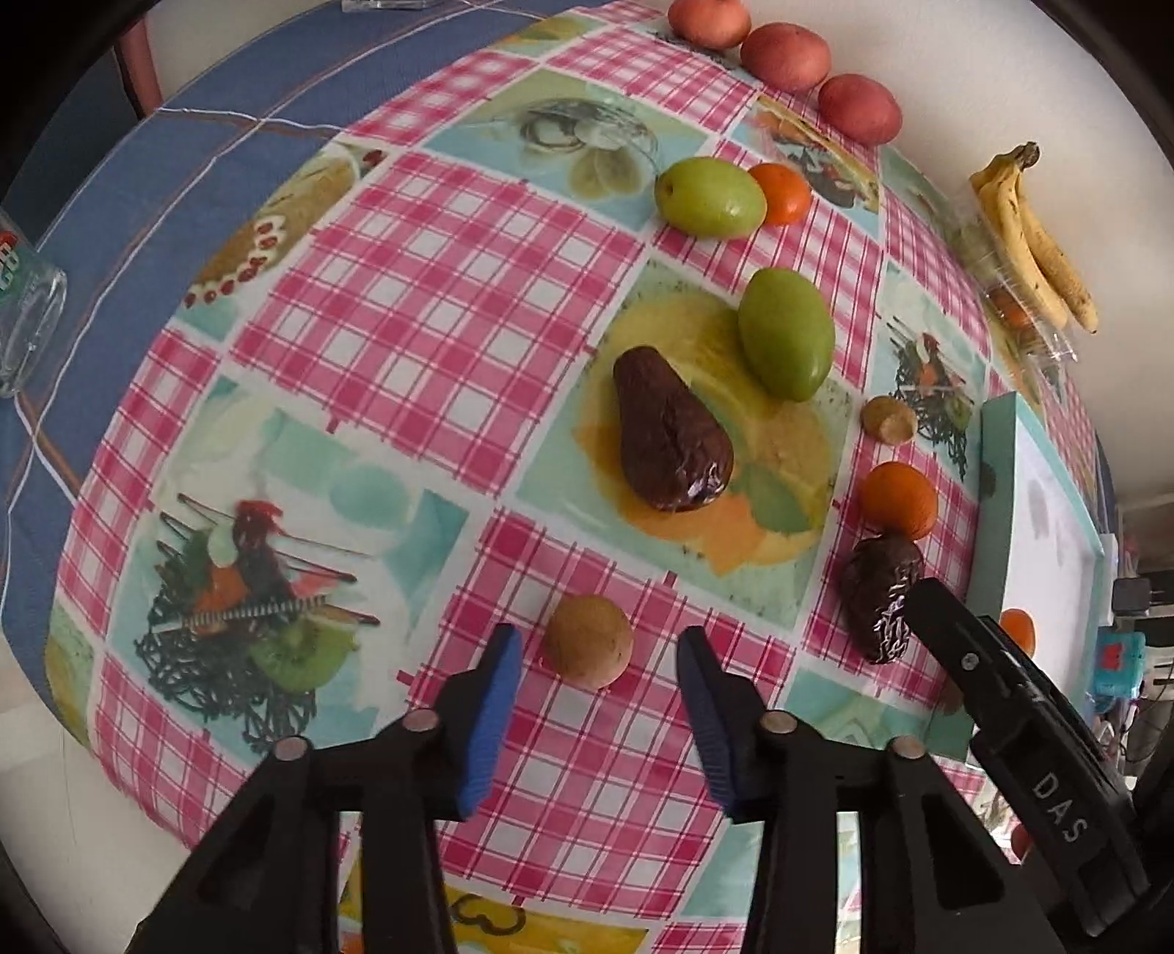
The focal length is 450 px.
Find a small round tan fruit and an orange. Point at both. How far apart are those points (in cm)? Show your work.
Small round tan fruit: at (588, 630), depth: about 11.7 cm
Orange: at (789, 194), depth: about 15.8 cm
Difference across the image: about 20.5 cm
Depth difference = 15.8 - 11.7 = 4.1 cm
Straight-line distance = sqrt(difference across the image^2 + depth difference^2) = sqrt(20.5^2 + 4.1^2) = 20.9 cm
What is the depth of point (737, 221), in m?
0.149
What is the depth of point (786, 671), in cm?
15.2
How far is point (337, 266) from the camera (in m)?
0.130
